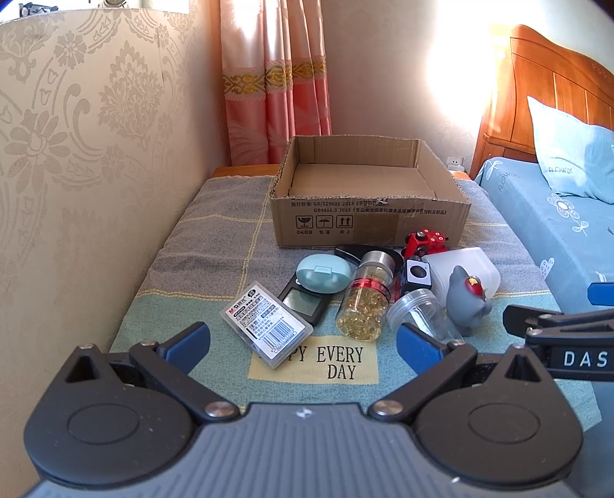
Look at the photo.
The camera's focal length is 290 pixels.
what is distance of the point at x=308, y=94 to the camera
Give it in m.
0.713 m
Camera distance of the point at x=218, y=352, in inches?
10.4 in
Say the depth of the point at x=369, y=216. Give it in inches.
13.1 in
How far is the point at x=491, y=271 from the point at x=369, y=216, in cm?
15.9 cm
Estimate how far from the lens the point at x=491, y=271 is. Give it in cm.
27.1 cm
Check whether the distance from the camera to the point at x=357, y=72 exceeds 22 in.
Yes
